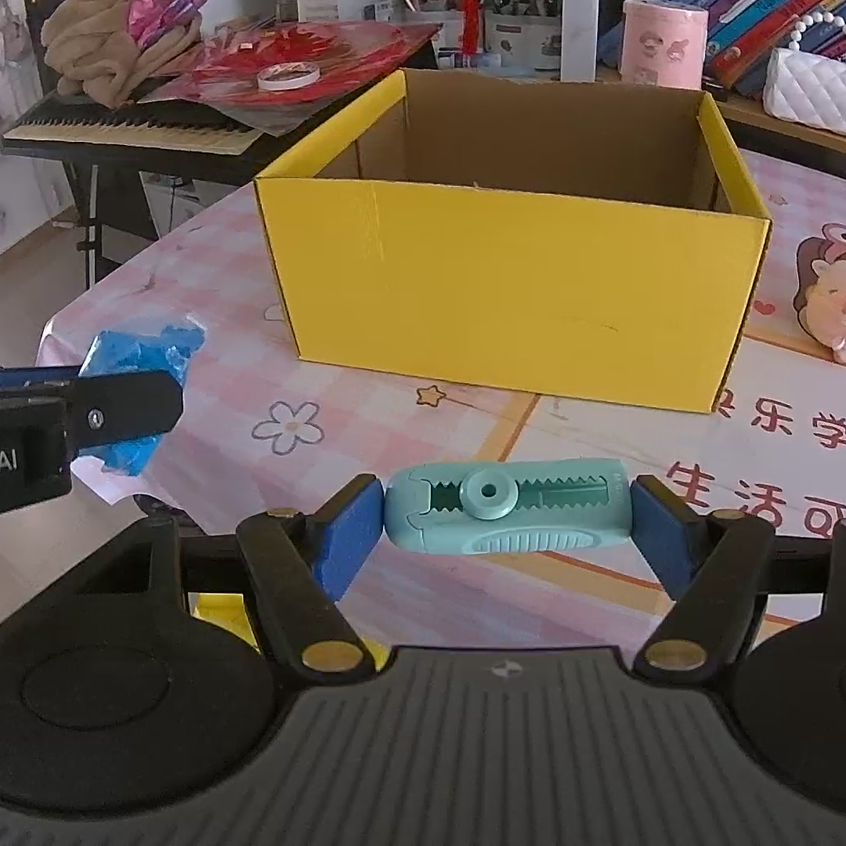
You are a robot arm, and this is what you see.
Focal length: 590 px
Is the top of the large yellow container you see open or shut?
Open
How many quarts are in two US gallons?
Eight quarts
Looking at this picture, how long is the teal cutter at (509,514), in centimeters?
5.7
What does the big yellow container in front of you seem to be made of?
Cardboard
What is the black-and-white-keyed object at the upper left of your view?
A piano keyboard
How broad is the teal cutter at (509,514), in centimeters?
2.1
